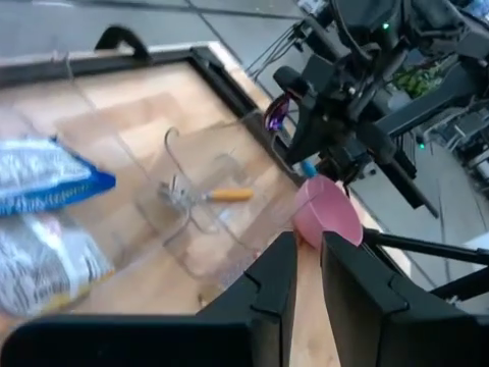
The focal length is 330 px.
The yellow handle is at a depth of 51.7 cm.
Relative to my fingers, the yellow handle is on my left.
